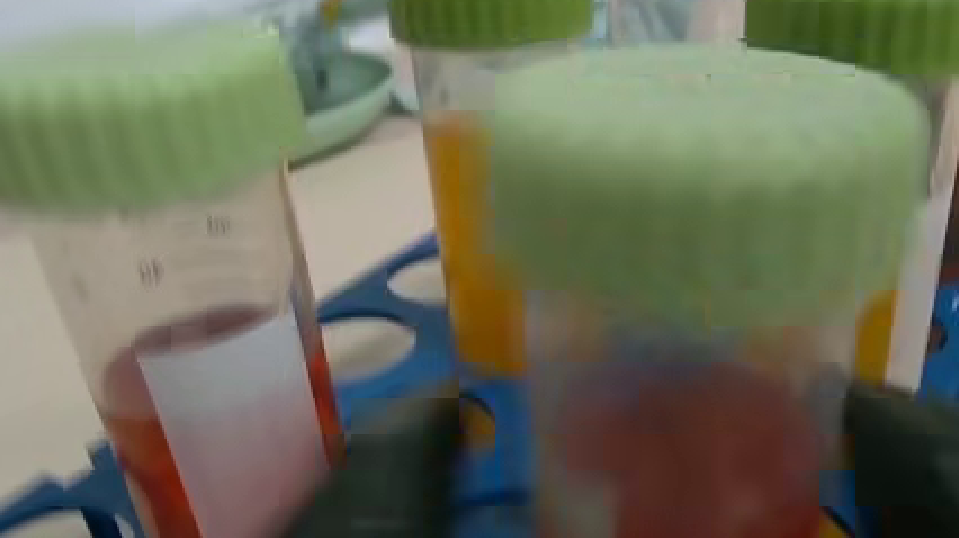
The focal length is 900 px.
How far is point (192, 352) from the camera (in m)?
0.11
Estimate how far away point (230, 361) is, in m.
0.12
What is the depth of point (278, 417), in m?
0.12
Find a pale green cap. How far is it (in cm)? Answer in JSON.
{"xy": [694, 185], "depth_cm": 6.9}
